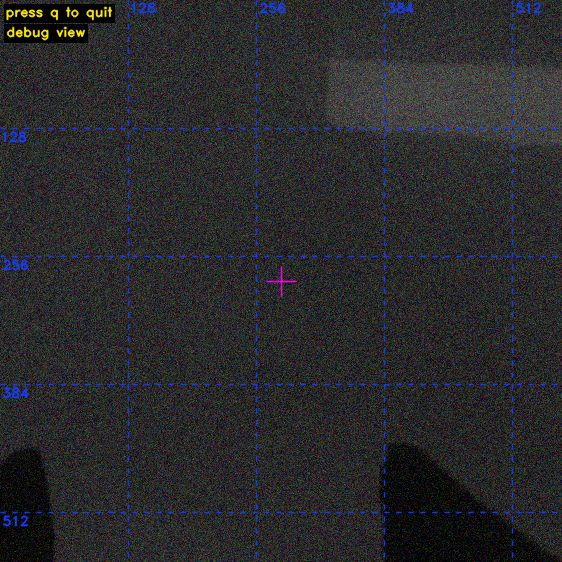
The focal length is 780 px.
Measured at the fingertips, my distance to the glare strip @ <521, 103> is 198 mm.
